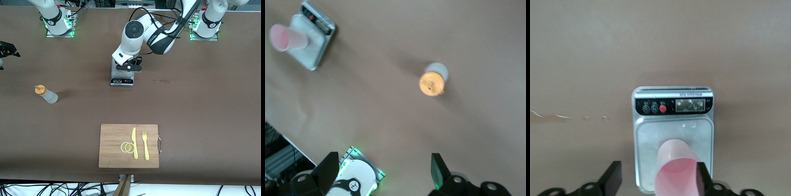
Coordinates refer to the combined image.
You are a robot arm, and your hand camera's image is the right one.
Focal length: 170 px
Give the straight-line distance between the small silver scale near (644,142) and the tool tip.

5.5 inches

